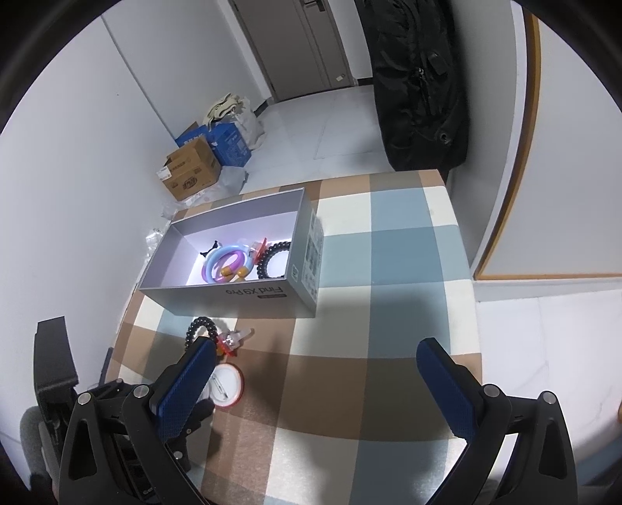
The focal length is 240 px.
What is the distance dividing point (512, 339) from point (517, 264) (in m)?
0.230

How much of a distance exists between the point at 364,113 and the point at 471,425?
1736mm

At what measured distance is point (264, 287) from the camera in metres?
0.164

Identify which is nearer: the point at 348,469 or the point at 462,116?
the point at 348,469

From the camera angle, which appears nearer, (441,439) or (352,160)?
(441,439)

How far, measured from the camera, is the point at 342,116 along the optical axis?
1.406 m

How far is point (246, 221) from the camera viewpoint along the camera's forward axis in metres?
0.247

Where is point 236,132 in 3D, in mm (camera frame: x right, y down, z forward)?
(-488, -825, 1215)

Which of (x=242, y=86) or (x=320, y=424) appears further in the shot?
(x=242, y=86)

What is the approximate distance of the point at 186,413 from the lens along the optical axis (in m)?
0.069

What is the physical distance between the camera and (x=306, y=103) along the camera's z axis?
1788 millimetres

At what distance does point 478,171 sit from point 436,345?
395 mm

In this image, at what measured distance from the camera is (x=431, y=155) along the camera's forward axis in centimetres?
35.7

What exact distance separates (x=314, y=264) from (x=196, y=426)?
0.180 metres

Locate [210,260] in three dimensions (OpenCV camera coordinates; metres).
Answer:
(-0.122, -0.010, 0.252)

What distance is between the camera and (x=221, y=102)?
1.107m

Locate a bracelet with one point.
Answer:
[274, 260]

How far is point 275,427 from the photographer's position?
6.13 inches
